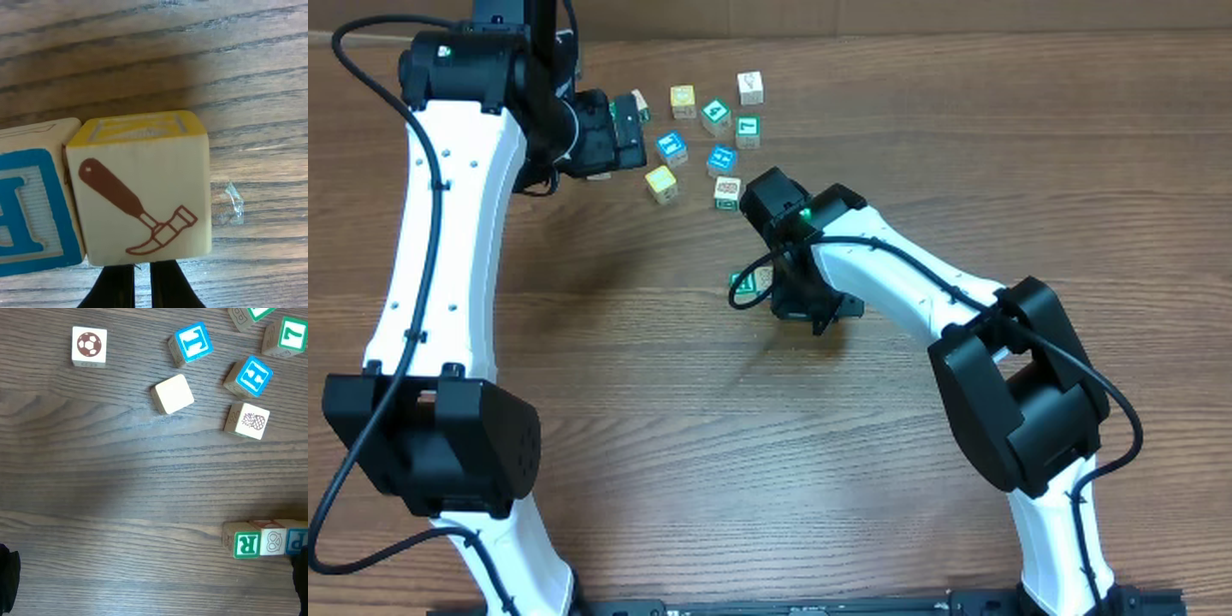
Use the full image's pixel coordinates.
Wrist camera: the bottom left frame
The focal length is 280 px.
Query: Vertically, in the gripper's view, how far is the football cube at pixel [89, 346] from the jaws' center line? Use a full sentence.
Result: In the end effector frame, the vertical misalignment between the approach axis and the football cube at pixel [89, 346] is 57 millimeters up.
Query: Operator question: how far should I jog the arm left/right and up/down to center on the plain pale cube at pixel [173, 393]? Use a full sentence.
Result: Pointing the fingers straight at the plain pale cube at pixel [173, 393] calls for a shift of 26 millimeters right and 15 millimeters up.
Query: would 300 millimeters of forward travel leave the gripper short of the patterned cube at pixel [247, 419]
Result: no
